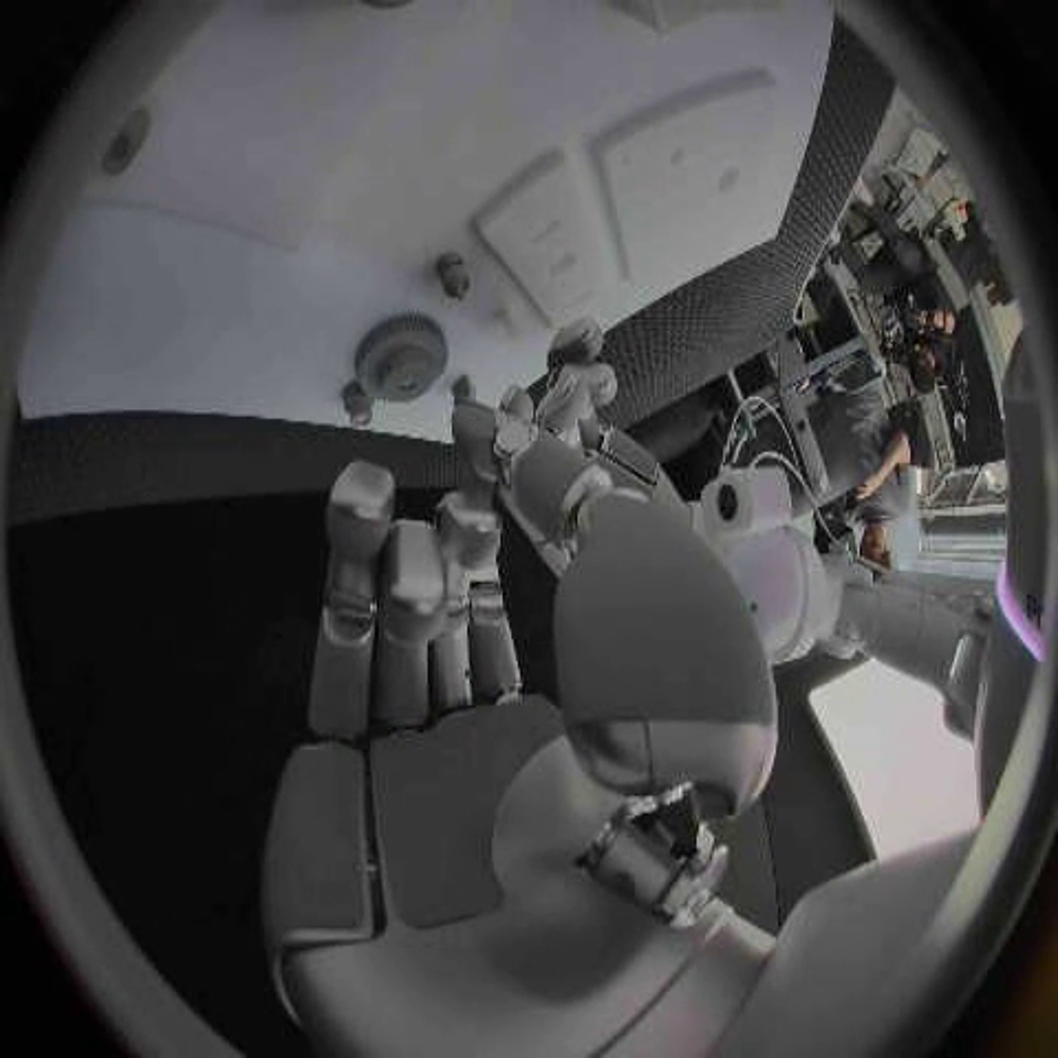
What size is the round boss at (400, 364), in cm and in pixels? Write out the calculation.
Actual span ≈ 4.7 cm
Endpoints: (400, 314), (400, 402)
Apparent span = 402 - 314 = 88 px
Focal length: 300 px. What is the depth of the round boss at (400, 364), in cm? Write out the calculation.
Distance = focal length * actual span / apparent span = 300 * 4.7 / 88 = 16.0 cm
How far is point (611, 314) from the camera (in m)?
0.228
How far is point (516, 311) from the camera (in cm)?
18.9
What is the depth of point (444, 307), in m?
0.158
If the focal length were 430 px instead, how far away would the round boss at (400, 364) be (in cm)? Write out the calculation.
Distance = focal length * actual span / apparent span = 430 * 4.7 / 88 = 23.0 cm
